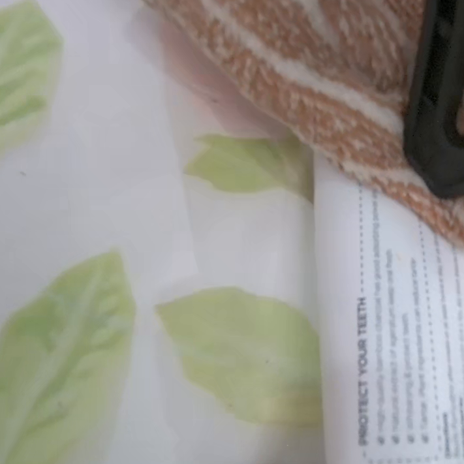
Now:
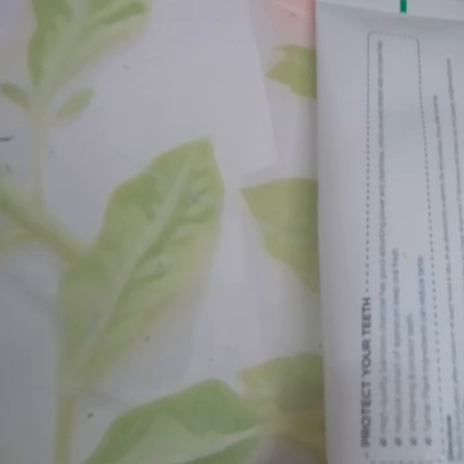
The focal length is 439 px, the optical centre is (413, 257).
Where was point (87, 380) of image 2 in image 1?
out of view
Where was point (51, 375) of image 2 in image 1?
out of view
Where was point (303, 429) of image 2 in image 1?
out of view
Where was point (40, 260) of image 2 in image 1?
out of view
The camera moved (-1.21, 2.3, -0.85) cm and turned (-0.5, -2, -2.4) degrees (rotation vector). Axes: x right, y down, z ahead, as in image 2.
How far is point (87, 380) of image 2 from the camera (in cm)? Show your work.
Same point in image 1: out of view, so can't triangulate
Estimated depth: about 9.4 cm
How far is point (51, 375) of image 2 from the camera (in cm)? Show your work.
Same point in image 1: out of view, so can't triangulate
Estimated depth: about 9.3 cm
